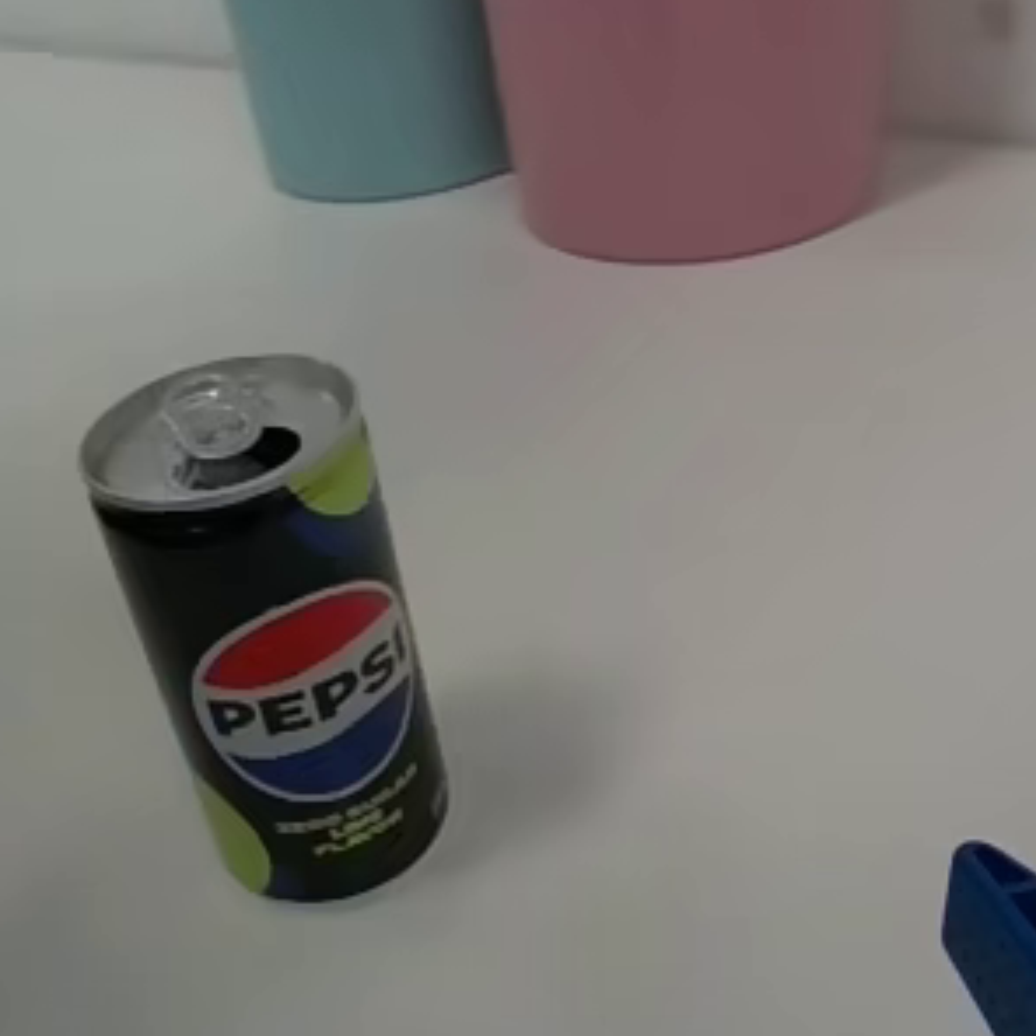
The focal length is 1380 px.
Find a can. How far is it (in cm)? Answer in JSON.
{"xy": [253, 544], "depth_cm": 23.7}
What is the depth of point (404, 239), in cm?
58.5
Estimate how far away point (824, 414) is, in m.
0.414
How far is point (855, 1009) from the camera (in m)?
0.245
